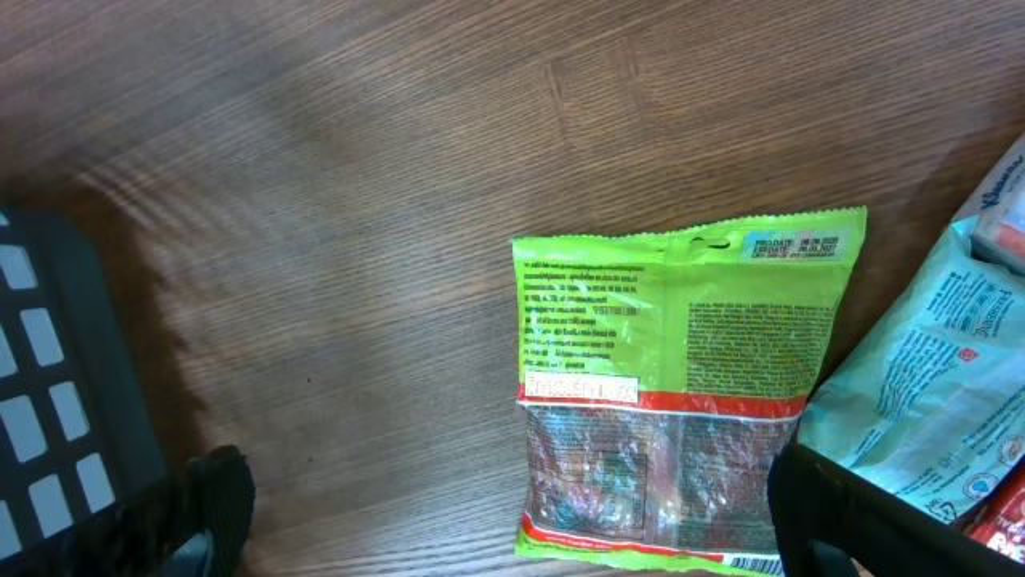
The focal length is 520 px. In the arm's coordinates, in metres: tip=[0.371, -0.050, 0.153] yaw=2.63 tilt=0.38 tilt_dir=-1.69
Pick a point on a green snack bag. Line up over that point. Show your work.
Green snack bag: pixel (678, 319)
Spot straight below the gripper: (559, 336)
Gap right in the picture ~ 0.050 m
Gap up in the picture ~ 0.010 m
Picture right, in the arm's axes = (cos(yaw), sin(yaw)) = (cos(2.63), sin(2.63)) = (-0.872, 0.490)
Picture up, in the arm's axes = (-sin(yaw), cos(yaw)) = (-0.490, -0.872)
Move = gap right * picture right + gap up * picture up = 0.050 * (-0.872, 0.490) + 0.010 * (-0.490, -0.872) = (-0.049, 0.016) m
New position = tip + move = (0.371, -0.050) + (-0.049, 0.016) = (0.322, -0.034) m
Length of the move = sqrt((-0.049)**2 + 0.016**2) = 0.052 m
Lined up before moving (within 0.02 m)? 0.052 >= 0.02, so no
